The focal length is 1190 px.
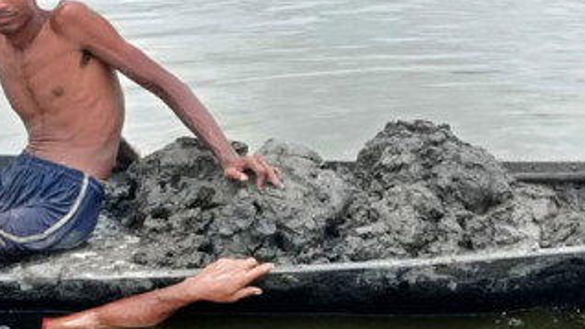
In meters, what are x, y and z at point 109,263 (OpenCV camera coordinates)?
(-0.74, 0.40, 4.85)

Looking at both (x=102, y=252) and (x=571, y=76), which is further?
(x=571, y=76)

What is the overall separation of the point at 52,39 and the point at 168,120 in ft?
9.96

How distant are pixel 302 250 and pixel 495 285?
0.76 metres

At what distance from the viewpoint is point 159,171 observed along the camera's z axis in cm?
509

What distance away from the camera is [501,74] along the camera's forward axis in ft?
28.4

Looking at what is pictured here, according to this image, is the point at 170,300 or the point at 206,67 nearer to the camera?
the point at 170,300

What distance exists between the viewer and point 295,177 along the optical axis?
15.9 ft

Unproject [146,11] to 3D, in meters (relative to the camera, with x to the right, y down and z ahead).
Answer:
(-1.32, -1.38, 10.74)

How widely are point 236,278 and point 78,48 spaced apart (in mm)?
1164

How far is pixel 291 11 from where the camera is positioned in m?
10.6

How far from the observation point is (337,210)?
482 cm

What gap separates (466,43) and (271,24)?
1712 millimetres

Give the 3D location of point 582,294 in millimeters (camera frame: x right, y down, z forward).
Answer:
(1124, 507, 4635)

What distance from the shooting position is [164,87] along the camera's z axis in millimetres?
4753

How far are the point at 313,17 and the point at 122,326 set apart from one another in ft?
19.9

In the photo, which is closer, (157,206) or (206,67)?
(157,206)

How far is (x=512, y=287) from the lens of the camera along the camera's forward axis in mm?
4554

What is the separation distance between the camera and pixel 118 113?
5.04 m

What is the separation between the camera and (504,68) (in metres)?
8.77

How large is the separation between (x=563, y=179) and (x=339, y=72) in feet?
11.7
